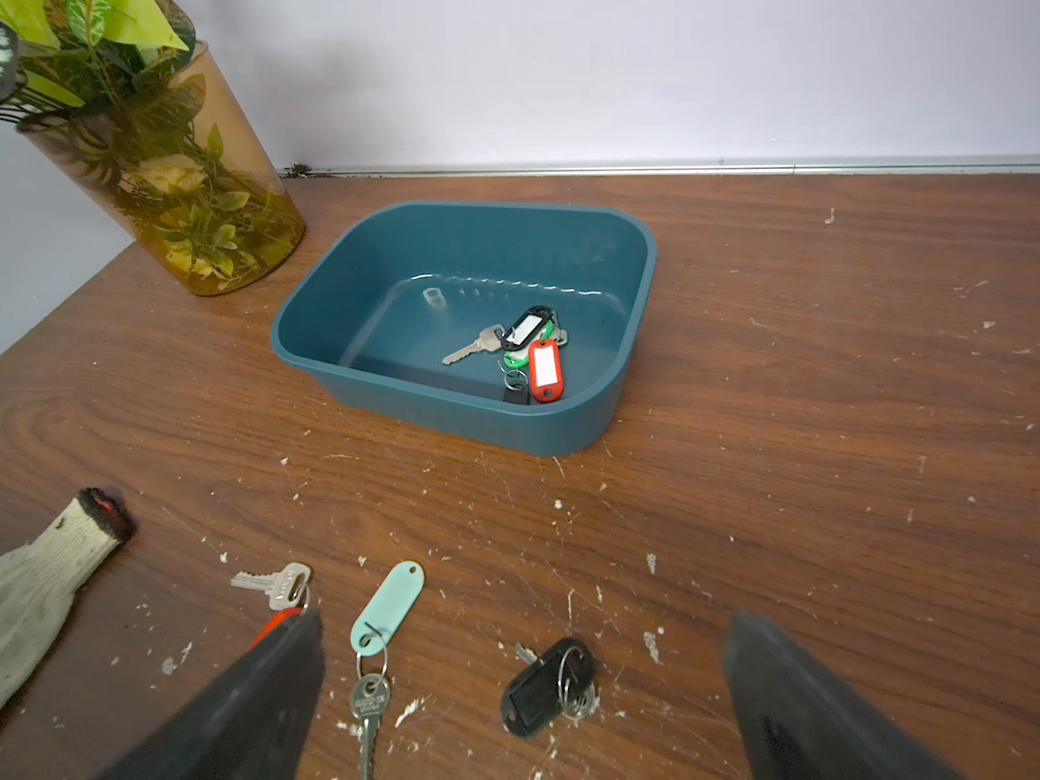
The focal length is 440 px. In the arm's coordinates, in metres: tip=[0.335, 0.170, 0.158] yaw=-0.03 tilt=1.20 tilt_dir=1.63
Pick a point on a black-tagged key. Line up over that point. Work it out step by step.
Black-tagged key: at (543, 690)
Going straight down, the gripper lands at: (574, 728)
Error right in the picture ~ -0.012 m
Error up in the picture ~ 0.014 m
Picture right, in the arm's axes = (cos(yaw), sin(yaw)) = (cos(-0.03), sin(-0.03)) = (1.000, -0.030)
Picture up, in the arm's axes = (-sin(yaw), cos(yaw)) = (0.030, 1.000)
Move = error right * picture right + error up * picture up = -0.012 * (1.000, -0.030) + 0.014 * (0.030, 1.000) = (-0.012, 0.014) m
Goal = tip + move = (0.335, 0.170) + (-0.012, 0.014) = (0.323, 0.184) m
Distance to move = sqrt((-0.012)**2 + 0.014**2) = 0.018 m
Lined up to begin with (within 0.02 m)? 0.018 < 0.02, so yes
